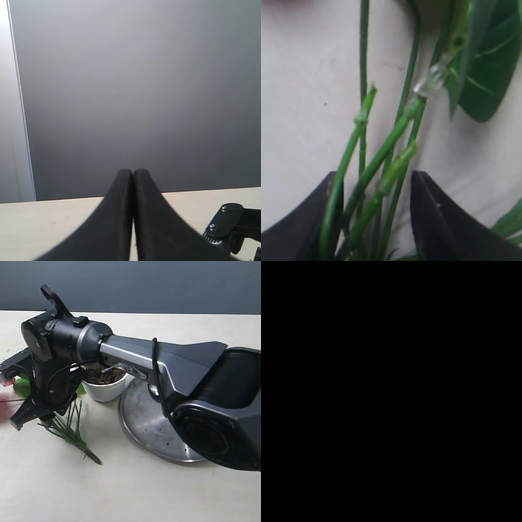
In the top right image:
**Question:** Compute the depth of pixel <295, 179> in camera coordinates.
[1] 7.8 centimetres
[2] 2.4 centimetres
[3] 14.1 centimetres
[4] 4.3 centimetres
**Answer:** 3

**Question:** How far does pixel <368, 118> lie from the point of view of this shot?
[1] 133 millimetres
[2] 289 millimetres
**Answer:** 1

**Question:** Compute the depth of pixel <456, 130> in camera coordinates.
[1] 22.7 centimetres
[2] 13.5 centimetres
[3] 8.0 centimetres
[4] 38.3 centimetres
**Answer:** 2

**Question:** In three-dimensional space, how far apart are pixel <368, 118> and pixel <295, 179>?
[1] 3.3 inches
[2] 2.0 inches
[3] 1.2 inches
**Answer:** 2

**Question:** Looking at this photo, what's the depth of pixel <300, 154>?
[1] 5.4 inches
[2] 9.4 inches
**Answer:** 1

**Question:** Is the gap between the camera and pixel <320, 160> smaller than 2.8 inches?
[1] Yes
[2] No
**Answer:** 2

